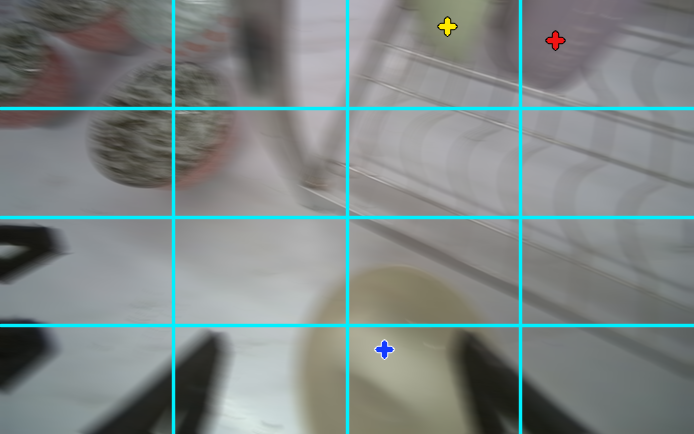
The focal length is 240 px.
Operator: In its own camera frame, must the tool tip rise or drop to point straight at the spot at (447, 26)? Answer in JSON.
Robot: {"value": "up"}
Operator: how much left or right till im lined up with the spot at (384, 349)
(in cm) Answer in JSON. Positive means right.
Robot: {"right_cm": 3.8}
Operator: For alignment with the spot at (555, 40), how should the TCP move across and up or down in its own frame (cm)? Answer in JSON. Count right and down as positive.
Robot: {"right_cm": 14.3, "down_cm": -10.6}
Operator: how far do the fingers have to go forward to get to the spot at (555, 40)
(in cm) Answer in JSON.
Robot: {"value_cm": 12.1}
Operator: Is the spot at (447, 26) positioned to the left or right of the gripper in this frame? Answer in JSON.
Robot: {"value": "right"}
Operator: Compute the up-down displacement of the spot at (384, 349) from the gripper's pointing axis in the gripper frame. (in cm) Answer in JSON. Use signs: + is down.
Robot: {"down_cm": 9.5}
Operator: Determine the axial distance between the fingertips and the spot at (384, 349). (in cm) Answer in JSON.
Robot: {"value_cm": 6.1}
